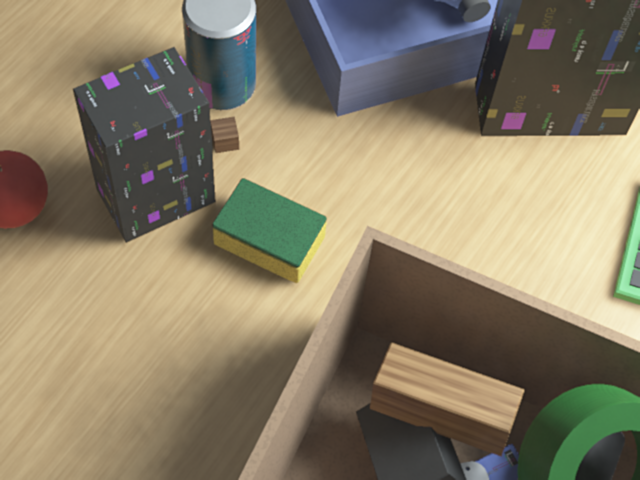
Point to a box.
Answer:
[148,142]

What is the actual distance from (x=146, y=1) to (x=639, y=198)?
1.729 ft

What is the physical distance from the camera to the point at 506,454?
957mm

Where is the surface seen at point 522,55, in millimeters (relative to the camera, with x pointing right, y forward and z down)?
(177, 1036, -161)

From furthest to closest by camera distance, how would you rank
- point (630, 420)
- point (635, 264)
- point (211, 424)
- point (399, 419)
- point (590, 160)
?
point (590, 160) > point (635, 264) > point (211, 424) > point (399, 419) > point (630, 420)

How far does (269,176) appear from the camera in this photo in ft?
3.672

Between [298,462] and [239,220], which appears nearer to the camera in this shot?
[298,462]

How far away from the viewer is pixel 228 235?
1.053 meters

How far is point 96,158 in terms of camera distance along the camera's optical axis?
3.316 ft

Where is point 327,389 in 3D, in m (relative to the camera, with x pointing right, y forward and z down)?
(0.006, 1.019, 0.128)

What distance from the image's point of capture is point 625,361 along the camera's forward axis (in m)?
0.887

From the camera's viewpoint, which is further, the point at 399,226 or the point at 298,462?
the point at 399,226

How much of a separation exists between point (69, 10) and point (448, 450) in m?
0.599

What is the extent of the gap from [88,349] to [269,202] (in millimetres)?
204

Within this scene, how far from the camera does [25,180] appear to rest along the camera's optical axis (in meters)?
1.038

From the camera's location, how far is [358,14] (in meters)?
1.210

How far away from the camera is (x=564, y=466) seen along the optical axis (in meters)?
0.804

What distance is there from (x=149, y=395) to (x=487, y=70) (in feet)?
1.420

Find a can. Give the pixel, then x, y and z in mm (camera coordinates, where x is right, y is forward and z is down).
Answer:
(221, 49), at (-88, 1061, -170)
